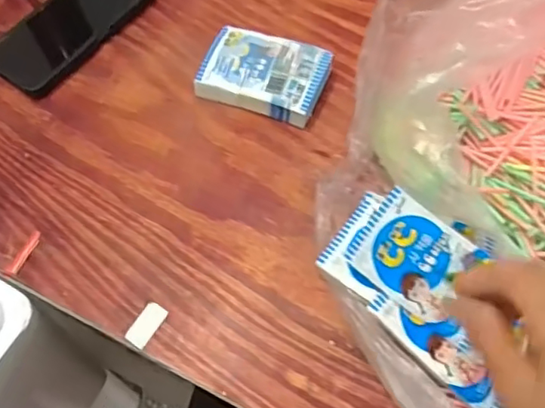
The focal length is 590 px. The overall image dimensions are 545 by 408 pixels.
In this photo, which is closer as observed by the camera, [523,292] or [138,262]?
[523,292]

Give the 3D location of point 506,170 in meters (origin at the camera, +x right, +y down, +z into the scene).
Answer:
(0.180, -0.026, 0.449)

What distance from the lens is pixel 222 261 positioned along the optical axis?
45.0cm

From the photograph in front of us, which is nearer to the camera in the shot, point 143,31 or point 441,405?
point 441,405

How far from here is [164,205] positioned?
1.565 ft

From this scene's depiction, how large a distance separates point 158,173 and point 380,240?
19.4 centimetres

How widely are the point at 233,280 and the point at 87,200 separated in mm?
143

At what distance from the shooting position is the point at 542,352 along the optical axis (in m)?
0.27

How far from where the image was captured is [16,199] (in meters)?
0.48

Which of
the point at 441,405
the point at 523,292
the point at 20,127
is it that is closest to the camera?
the point at 523,292

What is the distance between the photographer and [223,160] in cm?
49.3

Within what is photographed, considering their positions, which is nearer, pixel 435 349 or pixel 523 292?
pixel 523 292

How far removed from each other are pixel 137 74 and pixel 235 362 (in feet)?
0.94

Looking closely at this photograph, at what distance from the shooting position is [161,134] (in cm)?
50.6

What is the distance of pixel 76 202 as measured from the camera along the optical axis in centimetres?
48.2

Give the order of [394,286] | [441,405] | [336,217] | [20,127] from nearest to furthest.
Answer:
[441,405], [394,286], [336,217], [20,127]

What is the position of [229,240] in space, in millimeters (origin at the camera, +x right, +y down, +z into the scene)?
(-34, 28, 459)

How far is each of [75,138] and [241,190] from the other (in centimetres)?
15.8

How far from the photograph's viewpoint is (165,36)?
0.56 meters

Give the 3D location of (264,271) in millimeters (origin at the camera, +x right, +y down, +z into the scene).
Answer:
(-6, 51, 444)

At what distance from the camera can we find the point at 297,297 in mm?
433

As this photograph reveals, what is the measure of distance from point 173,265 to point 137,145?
117mm

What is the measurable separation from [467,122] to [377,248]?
0.13 meters
